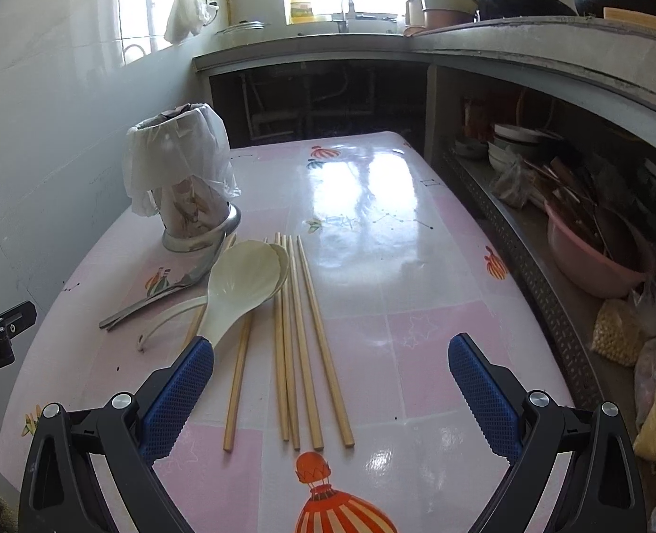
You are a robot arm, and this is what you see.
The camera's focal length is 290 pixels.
In this photo, of the point at <232, 106> and the point at <444, 88>, the more distant one is the point at <232, 106>.
The estimated depth of the point at <134, 459> from the camera is 4.3 cm.
From the look of it, the point at <476, 251> is 30.1 cm from the camera.
The distance between the lens and the point at <264, 385> is 20.5 cm.
The depth of the point at <451, 152> is 86.7 cm.
The actual distance between the point at <525, 178> and the point at <232, 106> is close to 143.0 cm.
